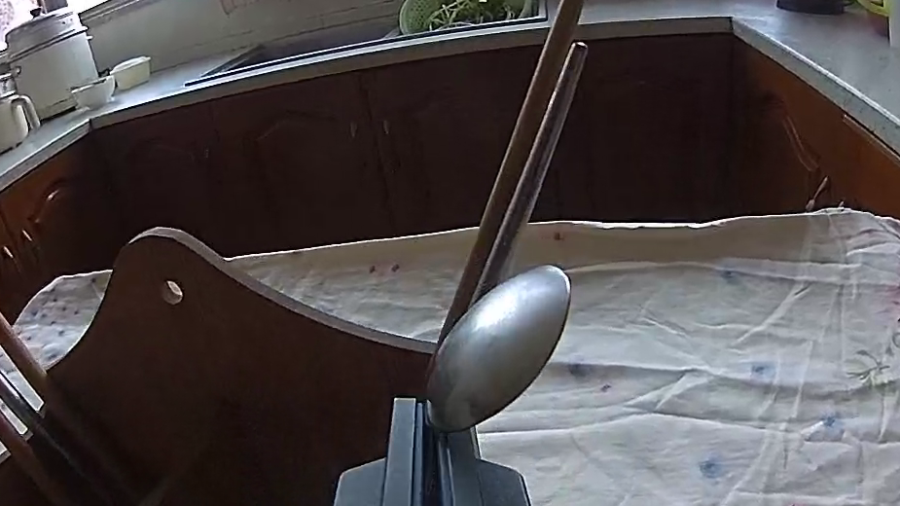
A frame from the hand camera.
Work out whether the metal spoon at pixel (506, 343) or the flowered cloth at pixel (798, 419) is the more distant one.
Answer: the flowered cloth
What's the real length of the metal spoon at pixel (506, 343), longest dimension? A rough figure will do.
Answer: 4cm
